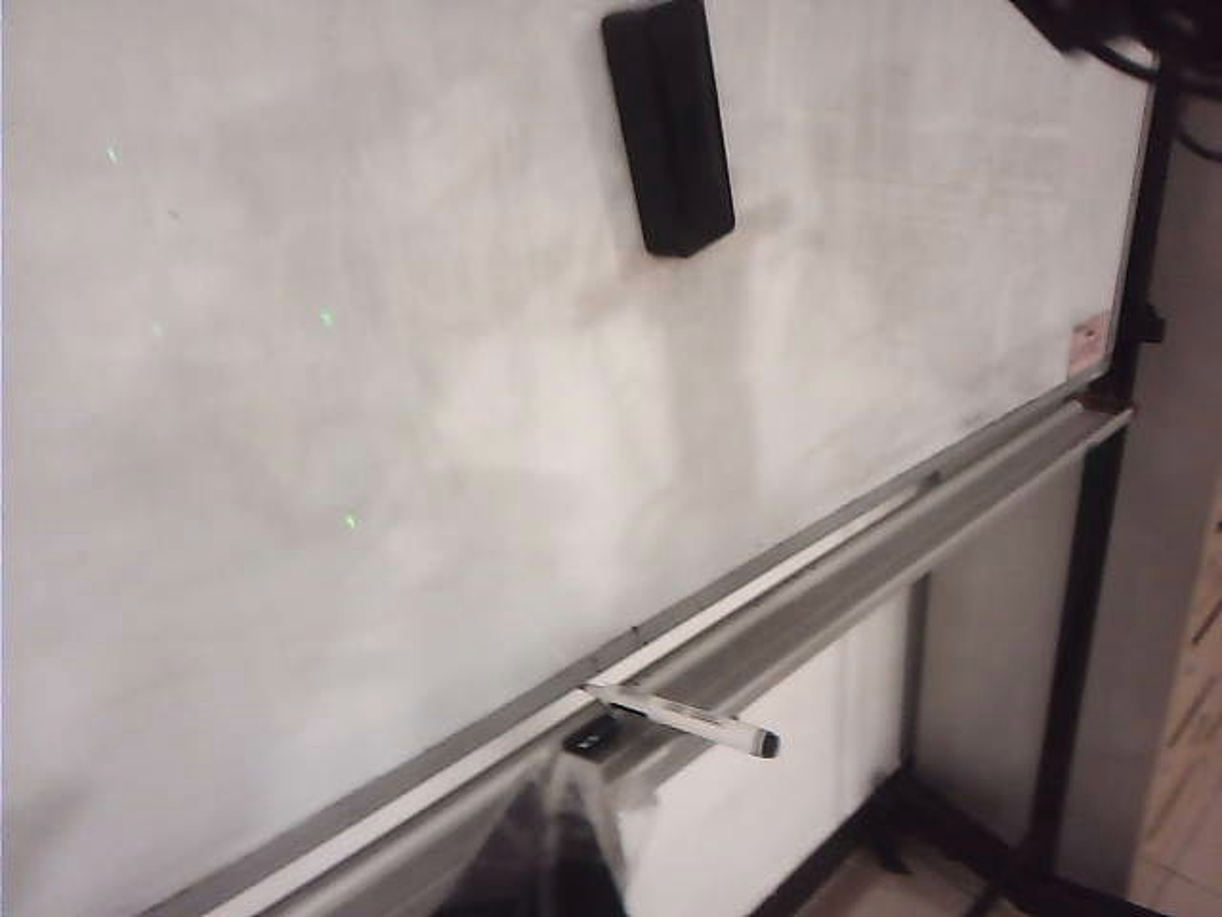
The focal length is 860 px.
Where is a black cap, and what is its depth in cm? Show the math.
Position in the image: (598, 736)
Edges: (571, 753), (617, 725)
Size in the image = sqrt((617 - 571)**2 + (753 - 725)**2) = 54 px
Physical size ~ 3.3 cm
Distance from the camera = focal length * physical size / size in the image = 860 * 3.3 / 54 = 52.6 cm
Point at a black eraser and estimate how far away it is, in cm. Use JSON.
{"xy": [669, 125], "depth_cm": 44.6}
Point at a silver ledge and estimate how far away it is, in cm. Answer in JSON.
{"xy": [900, 556], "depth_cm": 70.9}
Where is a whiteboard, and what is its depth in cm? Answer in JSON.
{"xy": [382, 383], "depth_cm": 39.5}
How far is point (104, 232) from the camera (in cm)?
30.5
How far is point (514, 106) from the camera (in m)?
0.401
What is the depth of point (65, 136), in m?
0.289
